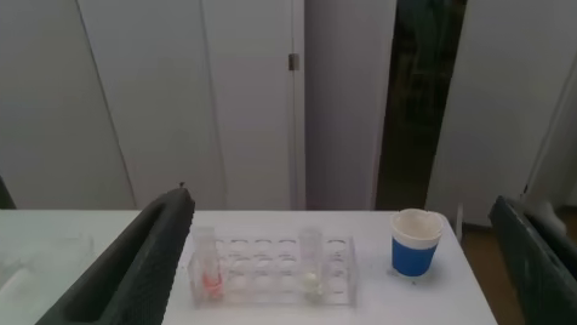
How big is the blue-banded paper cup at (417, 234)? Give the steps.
Physical size ≈ 10.2 cm
Edge pixels: (417, 210), (417, 275)
Size in pixels = 275 - 210 = 65 px
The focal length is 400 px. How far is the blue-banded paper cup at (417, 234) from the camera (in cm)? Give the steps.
Distance = focal length * physical size / size in pixels = 400 * 10.2 / 65 = 62.8 cm
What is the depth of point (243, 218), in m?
0.758
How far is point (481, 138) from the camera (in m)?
1.595
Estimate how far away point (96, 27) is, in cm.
125.3
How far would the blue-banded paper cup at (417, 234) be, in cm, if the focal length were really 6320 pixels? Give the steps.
Distance = focal length * physical size / size in pixels = 6320 * 10.2 / 65 = 991.8 cm
